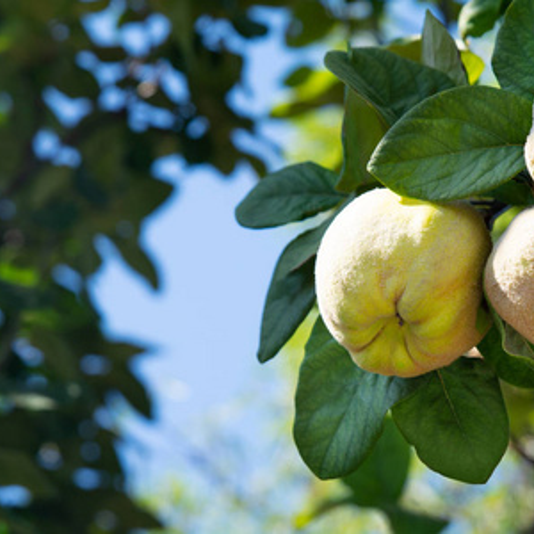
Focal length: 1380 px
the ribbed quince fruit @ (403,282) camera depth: 61.4cm
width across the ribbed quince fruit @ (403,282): 8.0cm
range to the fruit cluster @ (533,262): 58.7cm
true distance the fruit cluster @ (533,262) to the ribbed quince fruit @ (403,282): 6.2cm
